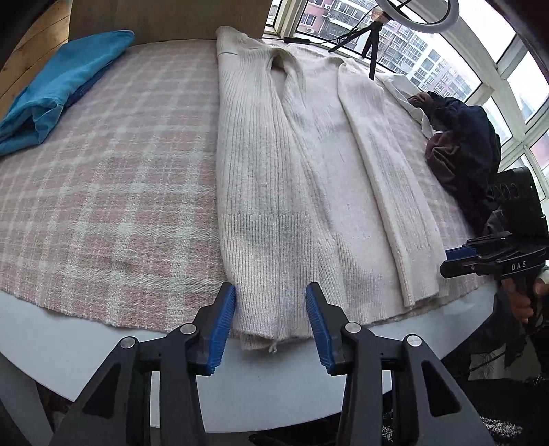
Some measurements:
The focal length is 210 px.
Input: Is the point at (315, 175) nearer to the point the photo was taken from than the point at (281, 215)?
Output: no
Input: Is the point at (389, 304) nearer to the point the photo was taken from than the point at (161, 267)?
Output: no
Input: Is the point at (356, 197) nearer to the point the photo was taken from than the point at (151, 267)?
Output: no
